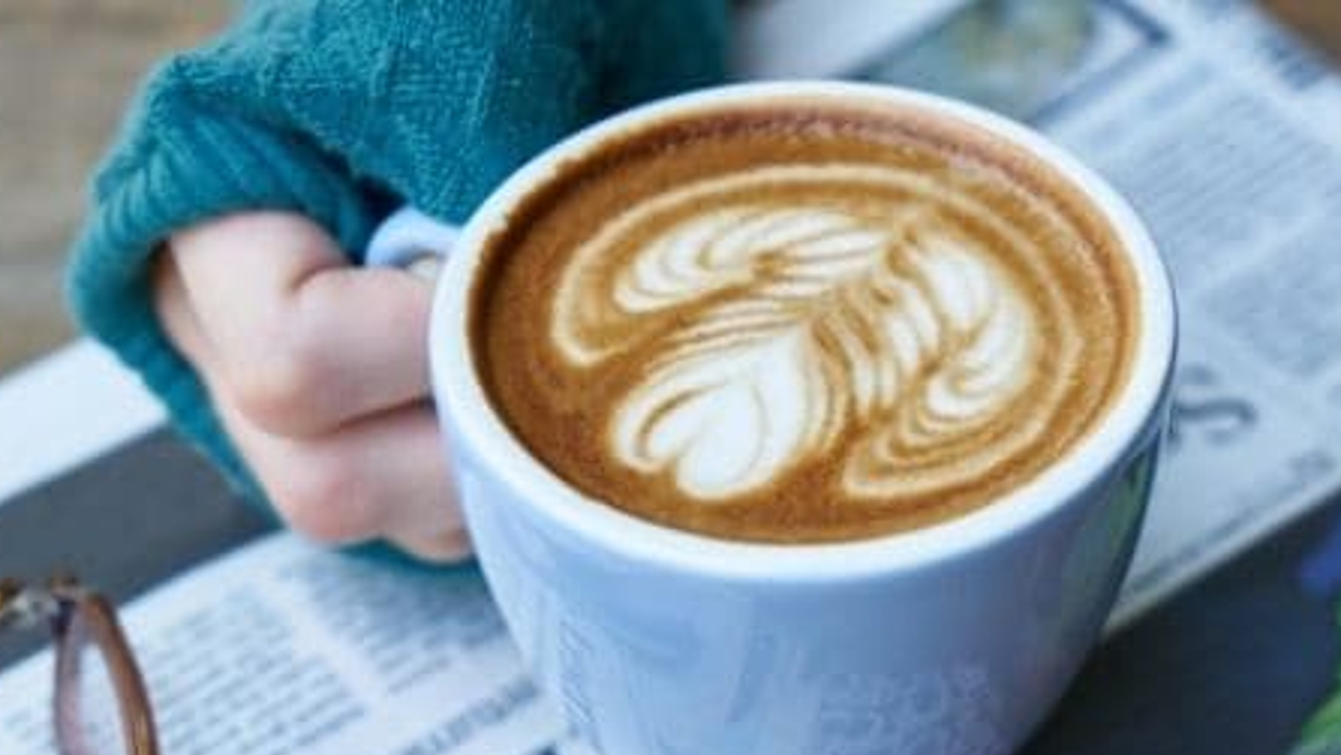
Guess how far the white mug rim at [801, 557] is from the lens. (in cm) approximately 45.9 centimeters
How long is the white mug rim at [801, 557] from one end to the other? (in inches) approximately 3.9 inches
